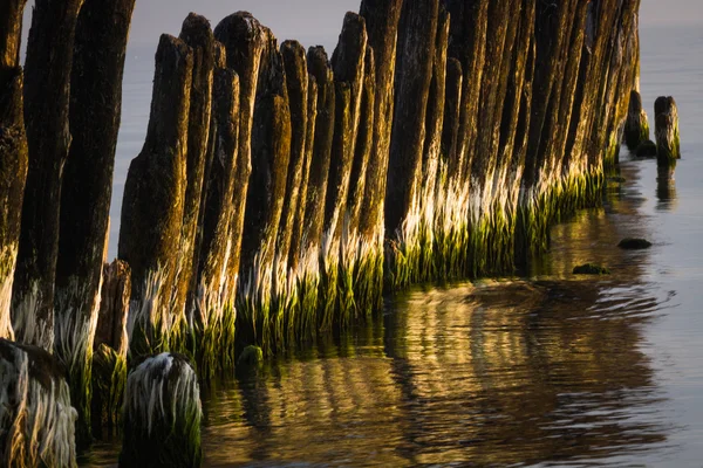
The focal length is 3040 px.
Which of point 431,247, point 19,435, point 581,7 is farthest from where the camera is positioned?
point 581,7

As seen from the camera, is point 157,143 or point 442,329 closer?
point 157,143

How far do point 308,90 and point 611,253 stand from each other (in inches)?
386

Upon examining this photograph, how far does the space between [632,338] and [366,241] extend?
8.22 feet

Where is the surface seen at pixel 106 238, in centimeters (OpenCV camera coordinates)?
(-114, 2, 1411)

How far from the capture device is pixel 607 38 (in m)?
37.8

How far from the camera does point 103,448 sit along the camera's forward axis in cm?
1371

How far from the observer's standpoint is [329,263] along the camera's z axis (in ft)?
64.3

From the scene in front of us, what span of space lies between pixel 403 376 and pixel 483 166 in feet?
29.0

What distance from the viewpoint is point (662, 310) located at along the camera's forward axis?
21484 millimetres

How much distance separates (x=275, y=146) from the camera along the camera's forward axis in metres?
17.6

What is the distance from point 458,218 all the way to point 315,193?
581cm

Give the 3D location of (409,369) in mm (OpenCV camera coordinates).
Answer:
(337, 786, 17641)

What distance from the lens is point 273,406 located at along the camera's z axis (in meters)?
15.8

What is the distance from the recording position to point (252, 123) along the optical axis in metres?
17.7

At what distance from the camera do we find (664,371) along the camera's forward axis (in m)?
17.0

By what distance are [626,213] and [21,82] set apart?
76.3 feet

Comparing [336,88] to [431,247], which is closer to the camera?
[336,88]

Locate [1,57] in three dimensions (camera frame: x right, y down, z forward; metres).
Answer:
(-1.36, -0.69, 11.80)

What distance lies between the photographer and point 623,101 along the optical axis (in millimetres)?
48375

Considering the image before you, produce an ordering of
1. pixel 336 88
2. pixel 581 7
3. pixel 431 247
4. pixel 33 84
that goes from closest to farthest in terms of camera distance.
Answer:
1. pixel 33 84
2. pixel 336 88
3. pixel 431 247
4. pixel 581 7

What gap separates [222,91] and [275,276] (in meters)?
1.89

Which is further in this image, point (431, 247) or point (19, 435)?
point (431, 247)
